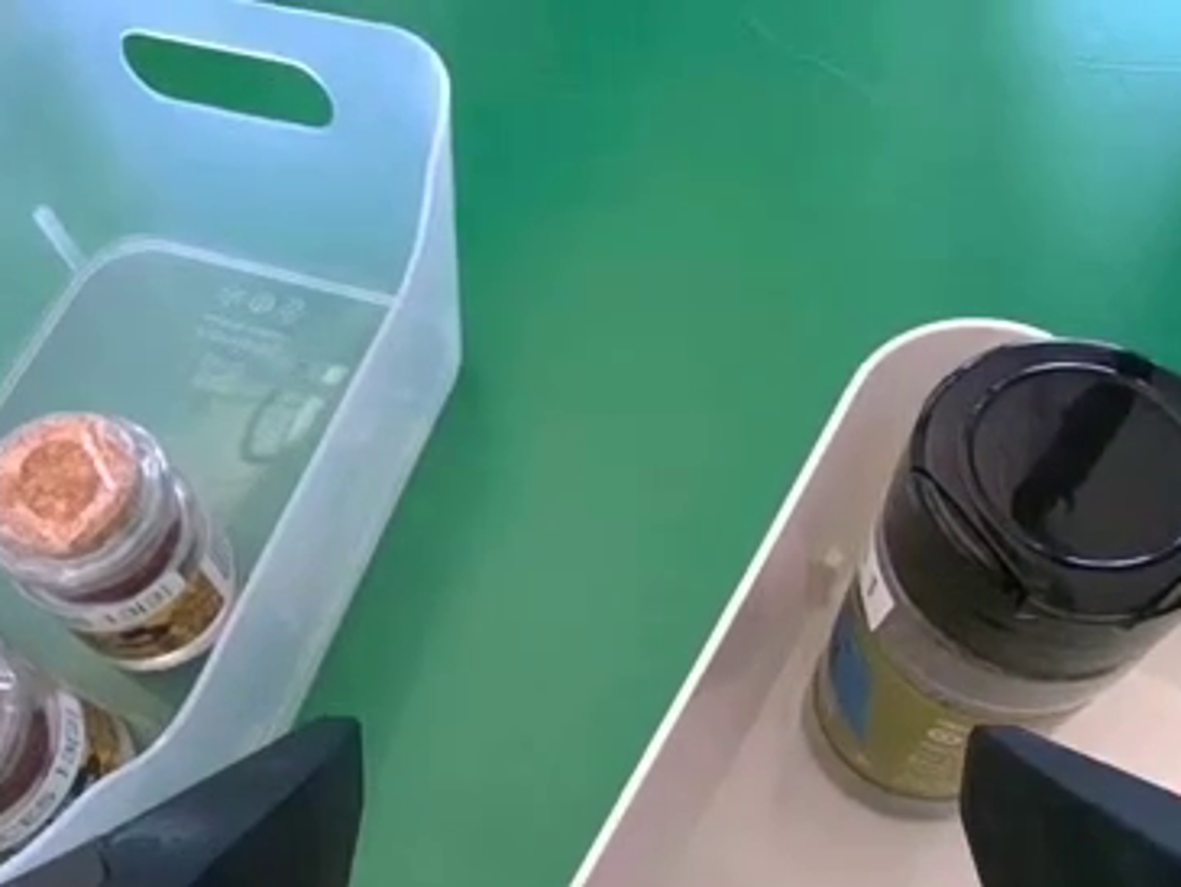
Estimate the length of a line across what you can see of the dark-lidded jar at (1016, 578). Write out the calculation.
Real span ≈ 4.6 cm
Edge pixels: (903, 451), (1109, 683)
Span in the image = √((1109 - 903)² + (683 - 451)²) = 310 px
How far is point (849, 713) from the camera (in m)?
0.20
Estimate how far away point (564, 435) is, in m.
0.27
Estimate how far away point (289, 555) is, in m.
0.21
